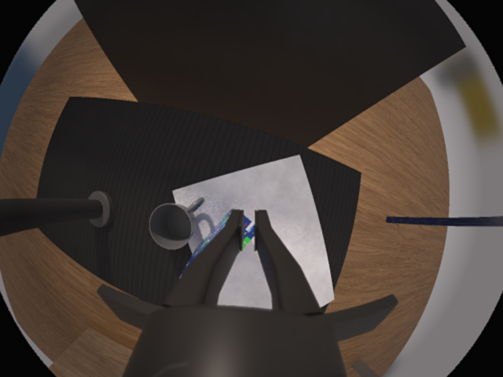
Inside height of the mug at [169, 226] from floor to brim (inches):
3.3
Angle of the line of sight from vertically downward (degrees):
11
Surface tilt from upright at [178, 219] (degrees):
90
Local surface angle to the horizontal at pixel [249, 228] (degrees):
0
